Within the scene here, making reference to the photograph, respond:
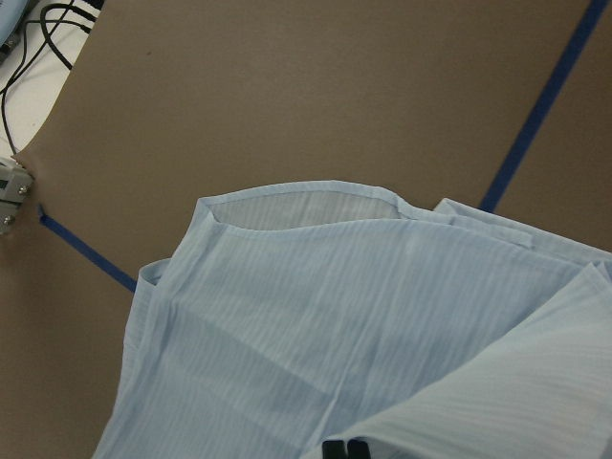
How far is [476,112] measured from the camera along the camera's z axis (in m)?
0.30

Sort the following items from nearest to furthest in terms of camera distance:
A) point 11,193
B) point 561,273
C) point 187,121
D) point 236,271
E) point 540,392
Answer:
point 540,392, point 561,273, point 236,271, point 187,121, point 11,193

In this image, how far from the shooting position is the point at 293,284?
13.06 inches

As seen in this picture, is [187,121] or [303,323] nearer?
[303,323]

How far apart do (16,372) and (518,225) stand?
1.469 ft

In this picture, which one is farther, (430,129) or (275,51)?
(275,51)

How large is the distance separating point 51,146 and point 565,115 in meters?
0.44

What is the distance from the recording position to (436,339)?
29.0 centimetres

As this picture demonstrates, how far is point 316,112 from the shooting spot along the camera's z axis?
0.34m

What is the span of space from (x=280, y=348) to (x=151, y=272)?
130 mm

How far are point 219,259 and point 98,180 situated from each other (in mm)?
150

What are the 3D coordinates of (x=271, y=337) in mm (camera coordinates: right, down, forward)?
(-27, 82, 333)

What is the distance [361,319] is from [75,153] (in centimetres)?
31.2

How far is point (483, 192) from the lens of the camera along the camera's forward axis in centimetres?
29.5

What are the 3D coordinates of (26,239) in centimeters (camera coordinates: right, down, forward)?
(-27.1, 1.1, 42.7)

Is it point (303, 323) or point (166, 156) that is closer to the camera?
point (303, 323)

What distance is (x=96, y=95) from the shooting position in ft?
1.38

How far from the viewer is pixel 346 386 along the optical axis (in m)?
0.31

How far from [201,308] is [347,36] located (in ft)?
0.80

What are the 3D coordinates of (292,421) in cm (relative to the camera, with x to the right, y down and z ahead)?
(-1.1, 13.9, 31.9)

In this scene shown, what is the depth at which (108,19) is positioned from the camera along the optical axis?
42.8 cm

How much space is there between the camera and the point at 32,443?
0.40 meters

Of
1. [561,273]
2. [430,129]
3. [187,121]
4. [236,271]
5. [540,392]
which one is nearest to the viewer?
[540,392]
